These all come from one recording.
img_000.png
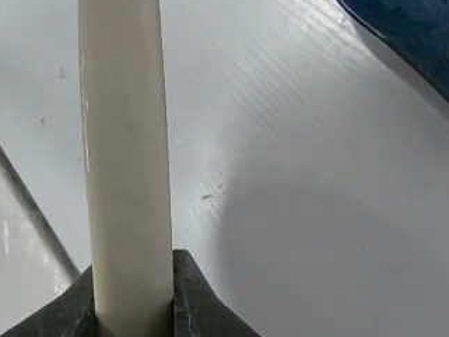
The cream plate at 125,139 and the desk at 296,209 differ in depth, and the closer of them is the cream plate.
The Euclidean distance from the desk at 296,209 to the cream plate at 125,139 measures 23.2 cm.
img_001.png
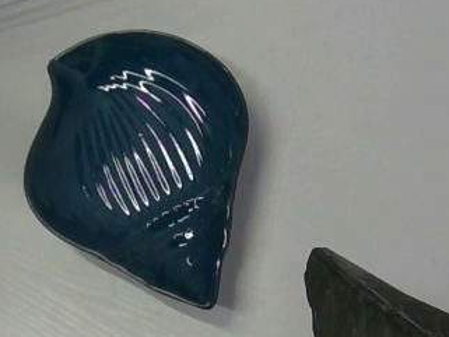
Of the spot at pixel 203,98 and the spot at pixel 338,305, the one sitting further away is the spot at pixel 203,98.
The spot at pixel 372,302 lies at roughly 10.4 cm from the camera.
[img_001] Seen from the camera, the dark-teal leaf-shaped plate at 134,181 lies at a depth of 35.9 cm.
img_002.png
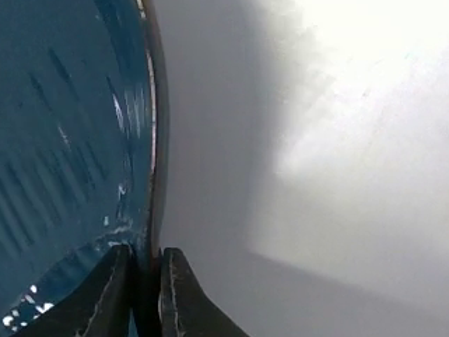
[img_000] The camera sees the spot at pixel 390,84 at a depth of 30.9 cm.
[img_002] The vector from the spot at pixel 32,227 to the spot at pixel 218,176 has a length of 7.2 cm.
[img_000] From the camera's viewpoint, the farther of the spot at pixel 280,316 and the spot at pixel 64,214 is the spot at pixel 64,214.
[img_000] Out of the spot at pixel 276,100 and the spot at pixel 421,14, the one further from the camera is the spot at pixel 276,100.
